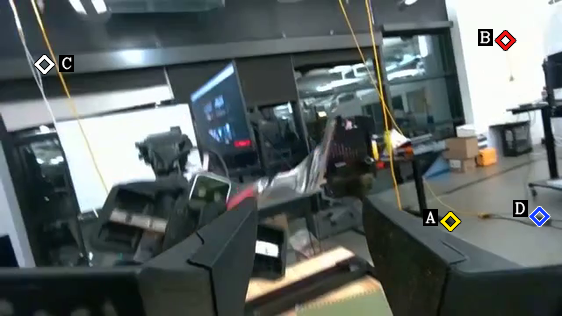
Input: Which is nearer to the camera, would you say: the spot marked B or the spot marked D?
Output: The spot marked D.
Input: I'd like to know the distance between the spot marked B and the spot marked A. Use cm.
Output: 307cm.
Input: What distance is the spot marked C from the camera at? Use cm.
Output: 261cm.
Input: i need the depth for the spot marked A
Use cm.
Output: 296cm.
